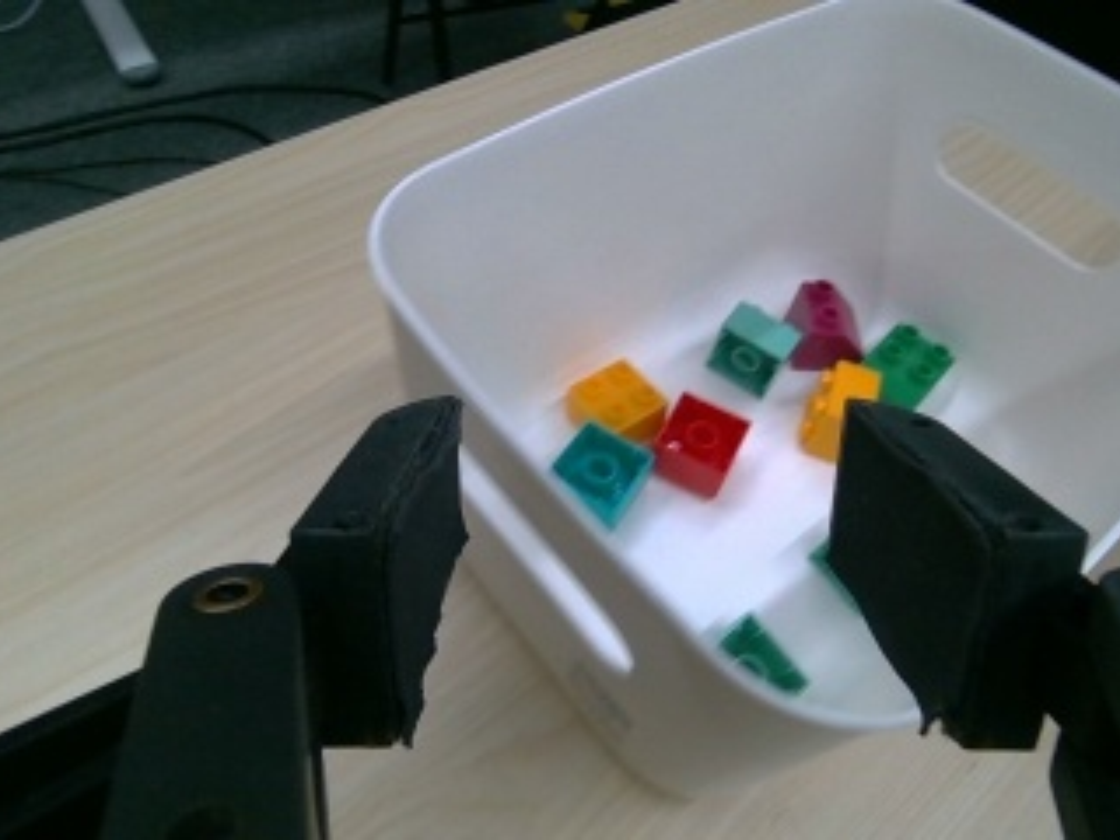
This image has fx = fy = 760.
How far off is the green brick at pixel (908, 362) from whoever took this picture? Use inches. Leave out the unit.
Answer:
13.7
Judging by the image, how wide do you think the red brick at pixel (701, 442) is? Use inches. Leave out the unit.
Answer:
1.2
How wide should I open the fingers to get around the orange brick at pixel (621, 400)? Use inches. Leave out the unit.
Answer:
1.6
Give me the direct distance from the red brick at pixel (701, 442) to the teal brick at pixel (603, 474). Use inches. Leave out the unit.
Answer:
1.8
